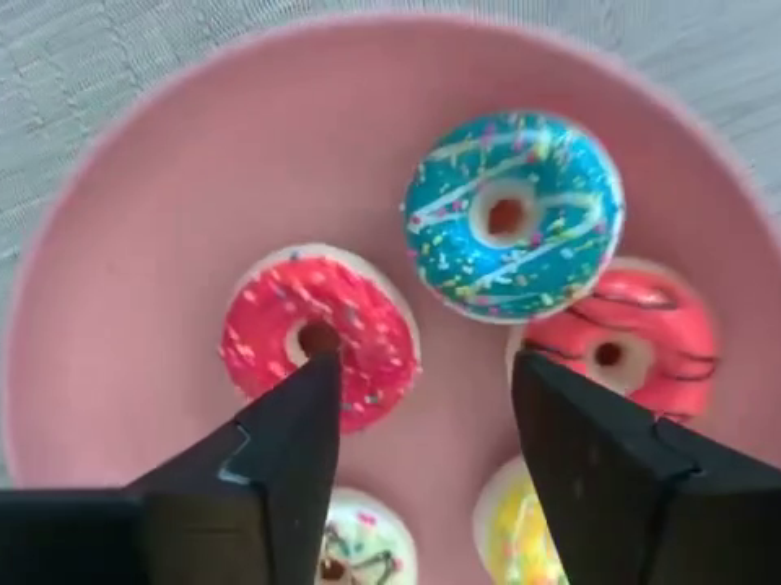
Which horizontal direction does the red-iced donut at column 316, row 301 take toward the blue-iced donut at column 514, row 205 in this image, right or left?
Right
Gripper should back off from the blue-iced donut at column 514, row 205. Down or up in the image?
Down
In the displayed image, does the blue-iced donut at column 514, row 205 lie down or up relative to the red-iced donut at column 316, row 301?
Up
